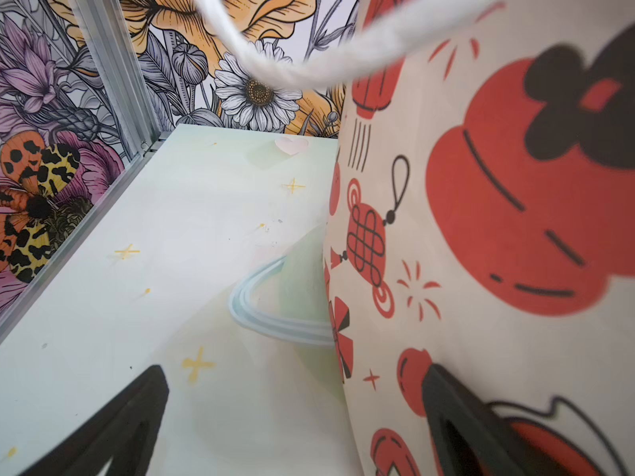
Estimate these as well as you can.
Point (297, 174) further away than point (275, 218)? yes
Of the two, point (482, 441) and point (129, 254), which is closest to the camera? Reply in plain English. It looks like point (482, 441) is nearer.
Could you check if point (206, 106) is closer to the camera than 600 mm? yes
distance point (275, 218) and point (482, 441)
(Unit: millimeters) Reply in plain English. About 250 mm, straight-line.
Tell me the distance between point (68, 303) and point (297, 174). (Unit: millimeters) Reply in plain English. roughly 264 mm
